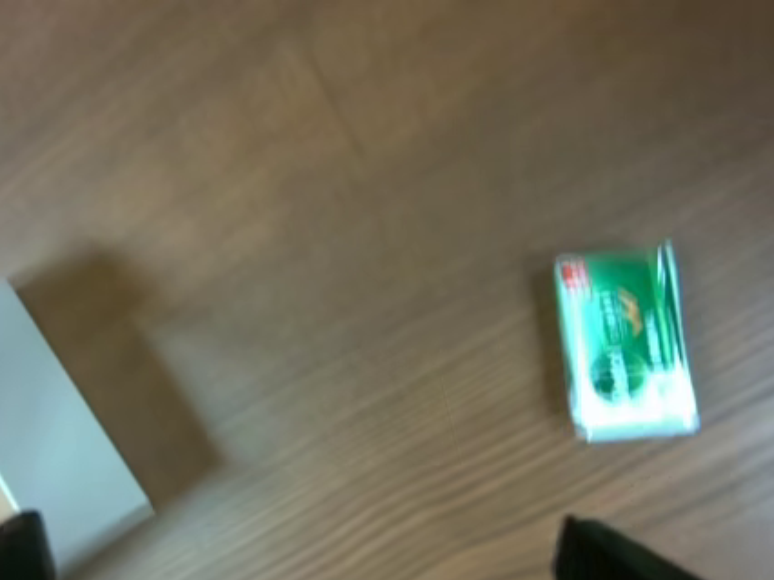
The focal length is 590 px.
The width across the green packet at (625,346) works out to 59 mm.
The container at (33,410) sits 347 mm from the camera.
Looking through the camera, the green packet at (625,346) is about 298 mm away.
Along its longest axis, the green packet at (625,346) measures 96 mm.
